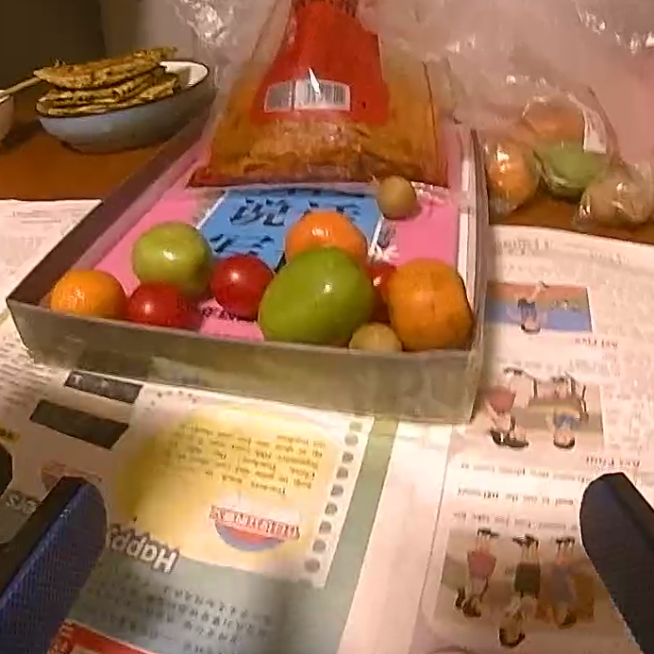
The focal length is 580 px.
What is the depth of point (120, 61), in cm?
51.6
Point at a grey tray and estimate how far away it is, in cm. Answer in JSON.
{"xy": [434, 387], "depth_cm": 22.3}
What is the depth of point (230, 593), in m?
0.179
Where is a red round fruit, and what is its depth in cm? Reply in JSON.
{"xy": [240, 280], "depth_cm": 27.0}
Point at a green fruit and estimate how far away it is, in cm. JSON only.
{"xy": [318, 297], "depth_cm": 23.2}
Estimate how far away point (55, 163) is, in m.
0.490
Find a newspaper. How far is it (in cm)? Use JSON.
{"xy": [340, 643], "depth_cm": 16.5}
